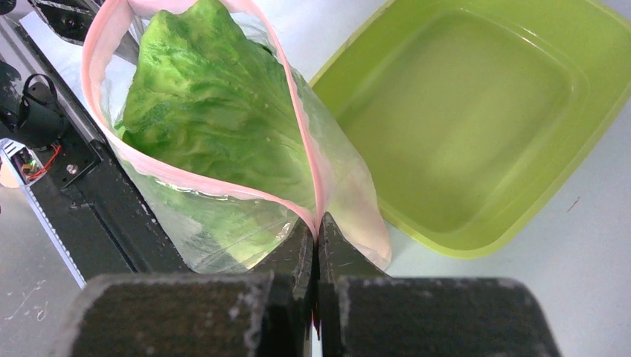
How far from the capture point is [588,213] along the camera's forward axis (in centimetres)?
37.8

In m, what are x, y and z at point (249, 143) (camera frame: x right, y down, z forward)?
(-0.033, -0.018, 0.157)

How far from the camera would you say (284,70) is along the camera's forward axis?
0.162m

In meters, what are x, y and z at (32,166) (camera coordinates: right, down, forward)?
(-0.439, -0.021, 0.486)

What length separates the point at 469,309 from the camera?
32 millimetres

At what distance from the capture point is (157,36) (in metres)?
0.152

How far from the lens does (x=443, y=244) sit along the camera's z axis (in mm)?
319

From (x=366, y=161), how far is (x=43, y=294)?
468mm

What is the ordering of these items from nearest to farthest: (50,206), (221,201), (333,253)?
1. (333,253)
2. (221,201)
3. (50,206)

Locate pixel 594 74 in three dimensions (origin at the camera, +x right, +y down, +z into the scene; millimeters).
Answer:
(341, -130, 391)

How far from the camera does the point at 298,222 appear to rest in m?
0.123

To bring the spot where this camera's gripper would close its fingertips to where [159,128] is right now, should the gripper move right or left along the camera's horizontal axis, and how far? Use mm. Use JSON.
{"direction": "left", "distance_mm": 74}

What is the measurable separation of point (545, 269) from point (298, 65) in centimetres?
42.2

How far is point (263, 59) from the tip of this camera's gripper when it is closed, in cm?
8.4

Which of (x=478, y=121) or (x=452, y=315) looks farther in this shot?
(x=478, y=121)

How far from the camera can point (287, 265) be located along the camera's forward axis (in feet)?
0.273

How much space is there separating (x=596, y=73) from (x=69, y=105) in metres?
0.749

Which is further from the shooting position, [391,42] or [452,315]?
[391,42]

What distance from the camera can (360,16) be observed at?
498mm

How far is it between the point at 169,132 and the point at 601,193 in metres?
0.476

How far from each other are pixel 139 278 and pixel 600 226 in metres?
0.490

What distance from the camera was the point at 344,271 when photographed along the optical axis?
79mm

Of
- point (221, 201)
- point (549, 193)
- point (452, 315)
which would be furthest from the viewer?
point (549, 193)

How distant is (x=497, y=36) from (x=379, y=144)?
237 mm

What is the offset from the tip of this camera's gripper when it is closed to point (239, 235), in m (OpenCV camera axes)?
(-0.038, 0.010, 0.008)

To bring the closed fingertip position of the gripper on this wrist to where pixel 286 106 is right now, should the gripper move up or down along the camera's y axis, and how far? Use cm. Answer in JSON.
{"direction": "up", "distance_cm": 5.3}
